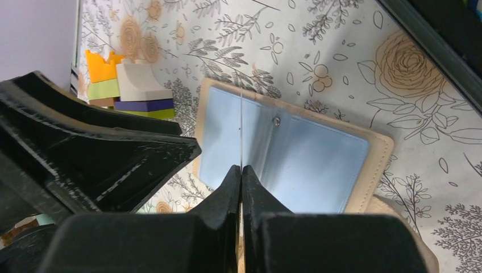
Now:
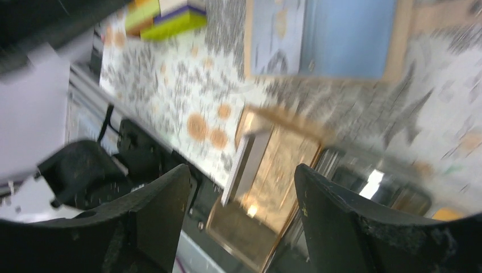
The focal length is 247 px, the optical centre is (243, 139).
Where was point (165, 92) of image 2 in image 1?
hidden
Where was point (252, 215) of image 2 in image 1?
out of view
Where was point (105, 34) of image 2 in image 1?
[77, 80]
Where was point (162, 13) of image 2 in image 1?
[122, 100]
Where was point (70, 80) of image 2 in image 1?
hidden
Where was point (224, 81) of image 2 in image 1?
[191, 181]
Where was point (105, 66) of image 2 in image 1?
hidden
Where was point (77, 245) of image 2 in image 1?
on the gripper
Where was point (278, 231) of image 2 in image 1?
out of view
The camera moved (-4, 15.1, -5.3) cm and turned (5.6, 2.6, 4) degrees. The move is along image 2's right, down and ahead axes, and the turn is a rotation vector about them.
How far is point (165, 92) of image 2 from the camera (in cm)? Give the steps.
Same point in image 1: hidden, so can't triangulate
Depth ≈ 37.7 cm
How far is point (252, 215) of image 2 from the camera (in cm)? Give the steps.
Same point in image 1: out of view, so can't triangulate
Depth ≈ 32.7 cm
